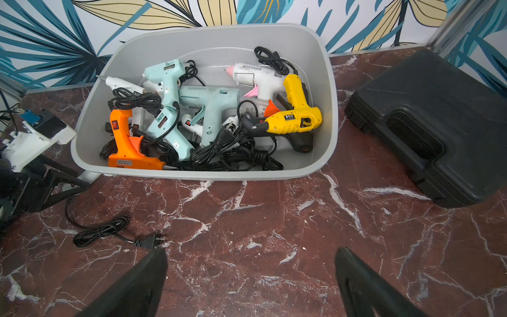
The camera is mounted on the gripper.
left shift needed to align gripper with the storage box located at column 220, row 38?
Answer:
yes
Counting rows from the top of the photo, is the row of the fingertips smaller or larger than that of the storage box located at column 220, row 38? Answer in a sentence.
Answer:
The row number is larger for the fingertips.
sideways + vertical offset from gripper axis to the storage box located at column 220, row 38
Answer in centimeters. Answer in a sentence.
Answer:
The alignment correction needed for the storage box located at column 220, row 38 in the gripper's frame is 7.2 centimeters left and 13.2 centimeters up.
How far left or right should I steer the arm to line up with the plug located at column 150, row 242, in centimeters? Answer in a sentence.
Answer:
The lateral move that lines the hand up with the plug located at column 150, row 242 is 17.3 centimeters left.
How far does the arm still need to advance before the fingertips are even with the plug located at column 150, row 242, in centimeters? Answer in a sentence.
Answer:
Along the gripper's pointing direction, the plug located at column 150, row 242 lies ahead of the fingertips by 15.0 centimeters.
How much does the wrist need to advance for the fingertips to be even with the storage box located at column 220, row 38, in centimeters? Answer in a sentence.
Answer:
Counting only the direction the gripper points, the storage box located at column 220, row 38 is ahead of the jaw tips by 42.4 centimeters.
